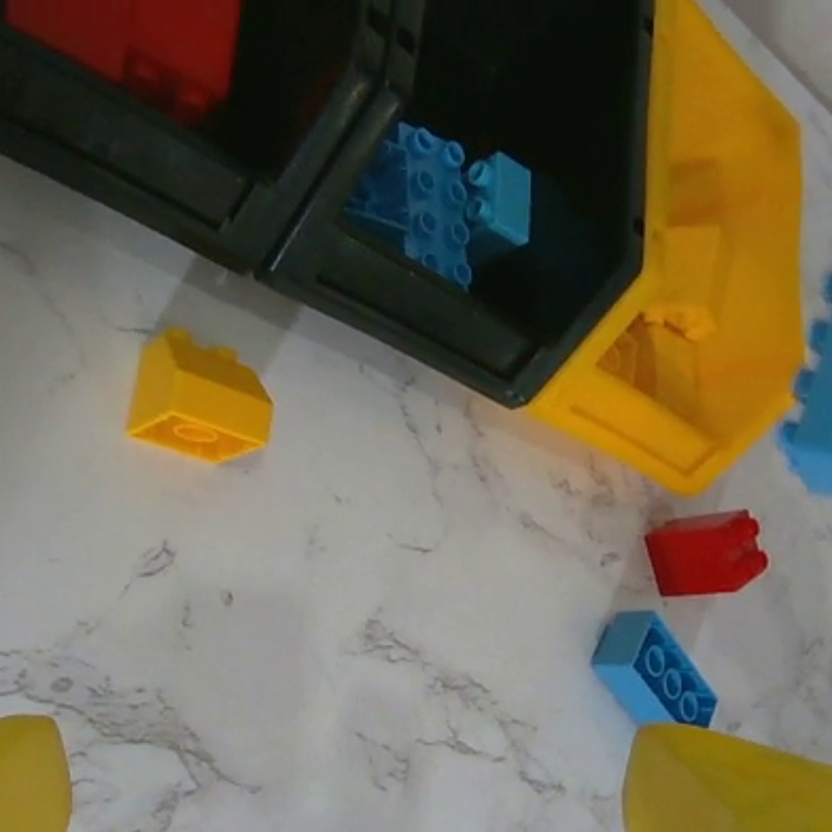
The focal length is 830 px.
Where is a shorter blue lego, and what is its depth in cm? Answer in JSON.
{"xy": [642, 661], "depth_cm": 35.3}
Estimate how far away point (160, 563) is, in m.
0.25
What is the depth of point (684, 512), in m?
0.43
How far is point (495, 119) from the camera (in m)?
0.36
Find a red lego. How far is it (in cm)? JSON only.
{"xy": [707, 555], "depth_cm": 38.2}
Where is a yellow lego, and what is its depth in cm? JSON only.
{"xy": [202, 406], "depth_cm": 22.9}
